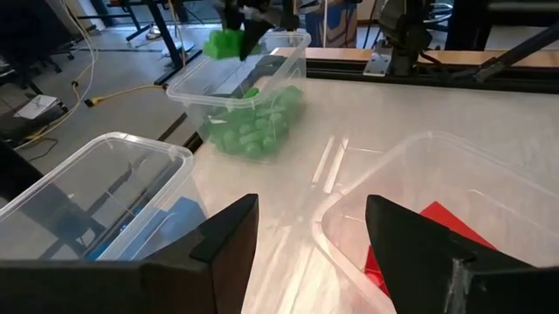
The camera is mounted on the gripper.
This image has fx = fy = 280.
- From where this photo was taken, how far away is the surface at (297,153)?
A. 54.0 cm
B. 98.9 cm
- A
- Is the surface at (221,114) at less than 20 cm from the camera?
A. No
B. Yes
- A
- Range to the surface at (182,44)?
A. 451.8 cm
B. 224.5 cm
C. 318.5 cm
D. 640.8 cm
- C
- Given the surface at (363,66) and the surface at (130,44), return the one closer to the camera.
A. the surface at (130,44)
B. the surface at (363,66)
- B
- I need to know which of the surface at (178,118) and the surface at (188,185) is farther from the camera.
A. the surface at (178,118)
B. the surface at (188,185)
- A
